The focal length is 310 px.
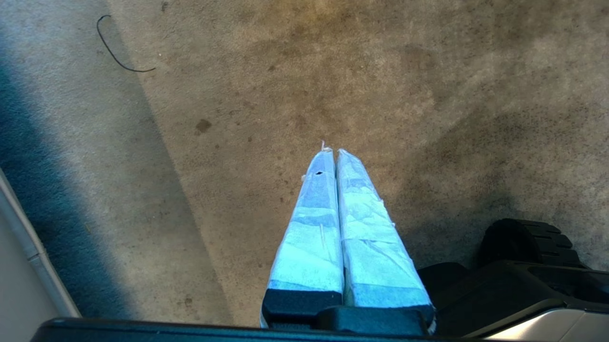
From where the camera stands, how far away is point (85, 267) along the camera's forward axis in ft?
1.833

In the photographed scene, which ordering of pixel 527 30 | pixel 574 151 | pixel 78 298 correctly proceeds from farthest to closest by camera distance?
1. pixel 78 298
2. pixel 574 151
3. pixel 527 30

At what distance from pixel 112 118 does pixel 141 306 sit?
35.3 centimetres

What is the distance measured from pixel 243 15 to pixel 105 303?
0.572m

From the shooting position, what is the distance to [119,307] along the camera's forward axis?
1.903ft

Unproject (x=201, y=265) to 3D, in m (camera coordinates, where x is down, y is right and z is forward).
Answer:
(0.163, -0.184, 0.552)

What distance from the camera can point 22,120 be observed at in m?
0.490

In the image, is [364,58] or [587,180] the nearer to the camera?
[364,58]

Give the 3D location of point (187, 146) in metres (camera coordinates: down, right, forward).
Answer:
(-0.047, -0.186, 0.493)

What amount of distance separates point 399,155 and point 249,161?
239 millimetres

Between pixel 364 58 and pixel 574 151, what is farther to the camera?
pixel 574 151

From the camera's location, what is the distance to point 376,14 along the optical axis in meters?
0.432

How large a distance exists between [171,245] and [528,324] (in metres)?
0.512

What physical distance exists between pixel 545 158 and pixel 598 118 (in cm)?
9.0

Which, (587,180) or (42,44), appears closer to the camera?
(42,44)

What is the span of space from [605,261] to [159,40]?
81.7 centimetres

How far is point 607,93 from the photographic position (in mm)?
454

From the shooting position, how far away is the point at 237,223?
52.7 centimetres

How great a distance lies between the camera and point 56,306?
1.288 ft

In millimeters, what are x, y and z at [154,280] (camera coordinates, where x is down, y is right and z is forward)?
(193, -275, 562)

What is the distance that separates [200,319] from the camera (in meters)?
0.584

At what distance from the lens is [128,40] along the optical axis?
1.484ft

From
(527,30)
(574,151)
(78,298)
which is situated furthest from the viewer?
(78,298)
